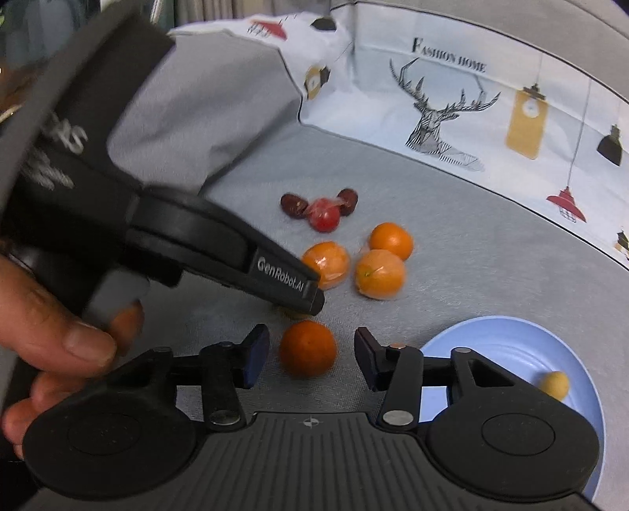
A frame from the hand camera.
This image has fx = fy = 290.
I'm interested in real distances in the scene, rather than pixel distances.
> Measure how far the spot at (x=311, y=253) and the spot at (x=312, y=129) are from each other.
10.9 in
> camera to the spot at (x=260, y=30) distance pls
13.2 in
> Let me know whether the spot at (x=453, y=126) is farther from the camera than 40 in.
no
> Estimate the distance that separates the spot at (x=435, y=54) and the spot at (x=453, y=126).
5.2 in
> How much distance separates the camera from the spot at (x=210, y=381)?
2.9 in
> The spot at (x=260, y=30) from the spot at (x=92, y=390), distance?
18.5 in
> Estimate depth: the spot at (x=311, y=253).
8.9 in
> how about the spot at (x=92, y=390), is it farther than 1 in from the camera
yes
